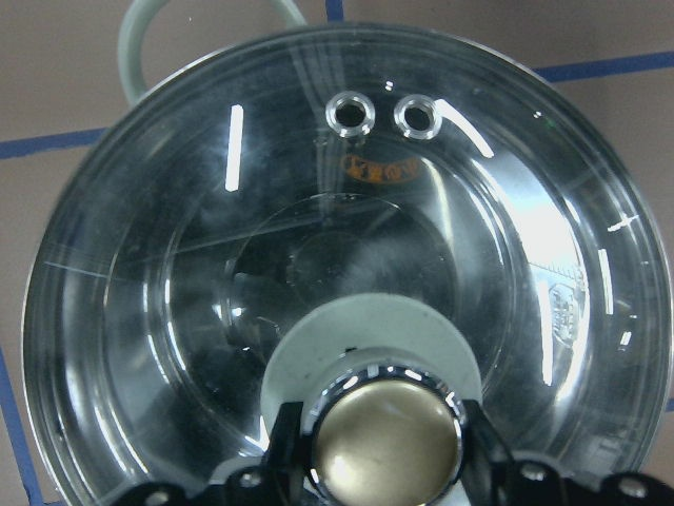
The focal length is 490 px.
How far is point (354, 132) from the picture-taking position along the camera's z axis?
0.718 feet

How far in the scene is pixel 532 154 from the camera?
0.666ft

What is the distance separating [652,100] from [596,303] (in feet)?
0.598

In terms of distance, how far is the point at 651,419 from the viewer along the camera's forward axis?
0.193 metres

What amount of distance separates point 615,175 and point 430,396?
0.121m

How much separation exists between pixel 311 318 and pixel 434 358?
0.043 metres

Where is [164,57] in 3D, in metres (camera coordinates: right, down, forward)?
(-0.105, -0.116, 0.289)

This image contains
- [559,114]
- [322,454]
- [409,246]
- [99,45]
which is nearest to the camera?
[322,454]

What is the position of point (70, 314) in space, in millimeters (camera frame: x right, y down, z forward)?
(-106, 24, 190)

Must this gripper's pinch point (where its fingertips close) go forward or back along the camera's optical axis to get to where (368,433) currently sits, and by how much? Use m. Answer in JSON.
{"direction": "back", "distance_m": 0.027}

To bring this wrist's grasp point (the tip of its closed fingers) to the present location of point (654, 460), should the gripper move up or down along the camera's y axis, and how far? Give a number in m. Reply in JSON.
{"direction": "down", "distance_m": 0.092}

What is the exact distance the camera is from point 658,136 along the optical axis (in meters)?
0.315

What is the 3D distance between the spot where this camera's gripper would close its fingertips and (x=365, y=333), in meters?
0.032

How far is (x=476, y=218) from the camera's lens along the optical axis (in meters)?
0.230

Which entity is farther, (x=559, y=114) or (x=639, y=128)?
(x=639, y=128)

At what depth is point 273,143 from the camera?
220 mm

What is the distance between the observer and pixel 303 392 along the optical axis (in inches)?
6.13

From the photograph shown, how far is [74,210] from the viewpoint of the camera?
18.7 cm

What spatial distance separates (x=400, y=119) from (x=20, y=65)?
232 mm

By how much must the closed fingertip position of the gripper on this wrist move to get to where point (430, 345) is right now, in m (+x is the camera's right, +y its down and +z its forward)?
(0.018, -0.027, 0.004)

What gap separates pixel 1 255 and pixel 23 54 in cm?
12.2

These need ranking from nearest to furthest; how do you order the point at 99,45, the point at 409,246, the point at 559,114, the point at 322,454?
the point at 322,454, the point at 559,114, the point at 409,246, the point at 99,45

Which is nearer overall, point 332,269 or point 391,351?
point 391,351

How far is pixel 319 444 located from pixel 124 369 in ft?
0.383

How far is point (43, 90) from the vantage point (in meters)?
0.288

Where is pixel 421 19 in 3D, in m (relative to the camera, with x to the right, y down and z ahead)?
(0.049, -0.141, 0.295)

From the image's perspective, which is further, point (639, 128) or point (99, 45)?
point (639, 128)
